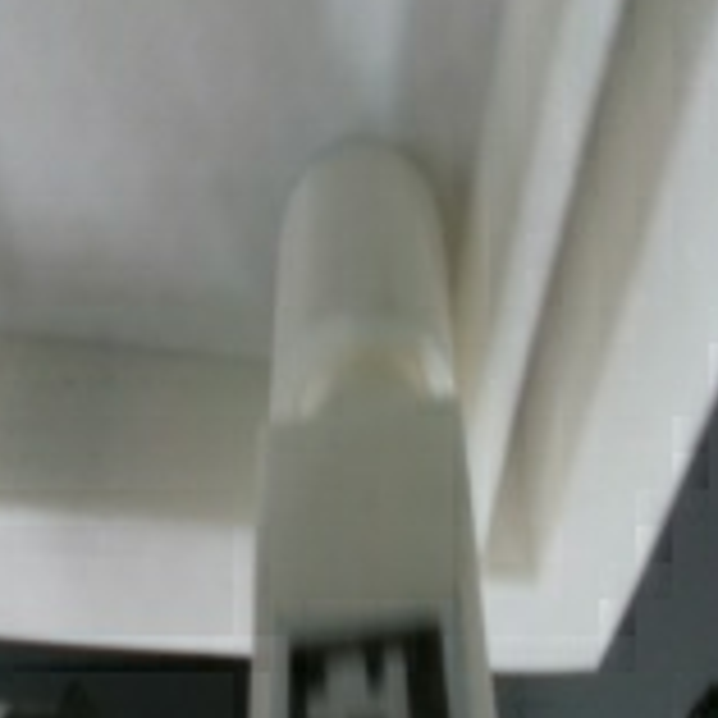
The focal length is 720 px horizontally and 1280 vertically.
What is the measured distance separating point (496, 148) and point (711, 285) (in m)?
0.035

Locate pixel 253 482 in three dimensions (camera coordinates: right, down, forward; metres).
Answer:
(-0.020, 0.014, 0.140)

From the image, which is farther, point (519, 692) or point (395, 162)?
point (519, 692)

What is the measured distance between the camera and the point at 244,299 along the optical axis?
144 millimetres

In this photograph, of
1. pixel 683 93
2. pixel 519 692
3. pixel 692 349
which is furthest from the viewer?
pixel 519 692

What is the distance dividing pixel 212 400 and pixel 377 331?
4.7cm

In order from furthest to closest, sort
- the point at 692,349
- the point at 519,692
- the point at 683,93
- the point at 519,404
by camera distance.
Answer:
the point at 519,692, the point at 519,404, the point at 692,349, the point at 683,93

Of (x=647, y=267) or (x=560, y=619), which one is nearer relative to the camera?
(x=647, y=267)

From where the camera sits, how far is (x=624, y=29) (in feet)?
0.342

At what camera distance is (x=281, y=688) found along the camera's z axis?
9.2 centimetres

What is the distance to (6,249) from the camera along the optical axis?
0.451ft

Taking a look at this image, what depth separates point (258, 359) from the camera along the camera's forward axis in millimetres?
151

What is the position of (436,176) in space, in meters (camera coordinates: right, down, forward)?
(0.014, -0.019, 0.132)

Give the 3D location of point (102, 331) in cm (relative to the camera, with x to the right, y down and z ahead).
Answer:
(-5.2, -0.3, 14.7)

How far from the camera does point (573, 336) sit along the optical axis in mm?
122

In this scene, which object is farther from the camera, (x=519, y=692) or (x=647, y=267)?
(x=519, y=692)

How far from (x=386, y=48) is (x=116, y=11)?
44 mm

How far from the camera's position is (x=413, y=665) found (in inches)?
3.60

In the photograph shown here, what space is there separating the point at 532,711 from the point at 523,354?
0.119 metres

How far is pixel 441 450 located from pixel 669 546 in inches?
4.42

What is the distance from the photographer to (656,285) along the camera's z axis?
0.360 feet

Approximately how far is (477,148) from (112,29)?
2.50 inches

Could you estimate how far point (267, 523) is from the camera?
101mm
